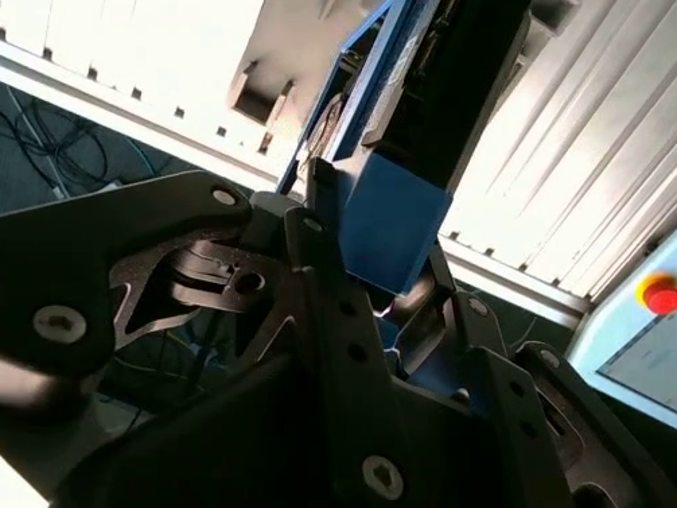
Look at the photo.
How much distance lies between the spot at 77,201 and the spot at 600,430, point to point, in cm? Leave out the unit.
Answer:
10.6
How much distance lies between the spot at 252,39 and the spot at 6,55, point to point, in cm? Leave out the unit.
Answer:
21.5
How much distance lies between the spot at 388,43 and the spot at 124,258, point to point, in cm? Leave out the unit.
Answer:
11.6
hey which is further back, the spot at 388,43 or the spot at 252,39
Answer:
spot at 252,39
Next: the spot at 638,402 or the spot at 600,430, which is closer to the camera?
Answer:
spot at 600,430
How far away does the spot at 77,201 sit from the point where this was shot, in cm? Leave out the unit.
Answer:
8.8
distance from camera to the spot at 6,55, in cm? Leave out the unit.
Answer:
44.8
